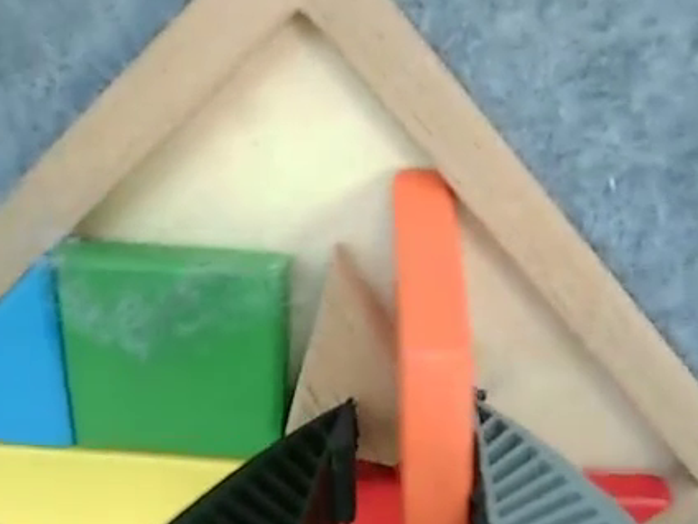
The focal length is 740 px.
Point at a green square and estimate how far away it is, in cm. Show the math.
Location: (173, 330)
Endpoints: (64, 343), (287, 357)
Span in pixels = √((287 − 64)² + (357 − 343)²) = 223 px
True span ≈ 3.6 cm
Distance from the camera = focal length × true span / span in pixels = 740 × 3.6 / 223 = 11.9 cm
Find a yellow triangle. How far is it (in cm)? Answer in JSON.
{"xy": [81, 509], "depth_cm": 13.3}
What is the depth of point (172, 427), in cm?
12.5
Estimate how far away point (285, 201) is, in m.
0.116
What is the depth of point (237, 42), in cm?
10.2
